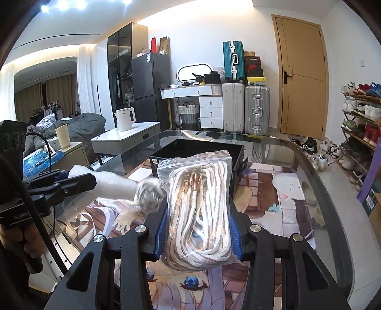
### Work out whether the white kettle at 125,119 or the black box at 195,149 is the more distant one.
the white kettle

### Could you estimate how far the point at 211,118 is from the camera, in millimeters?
2055 mm

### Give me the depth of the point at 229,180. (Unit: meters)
0.123 m

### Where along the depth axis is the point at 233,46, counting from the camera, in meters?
1.430 m

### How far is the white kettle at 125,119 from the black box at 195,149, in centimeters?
121.8 cm

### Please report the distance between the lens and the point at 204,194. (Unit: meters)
0.113 m

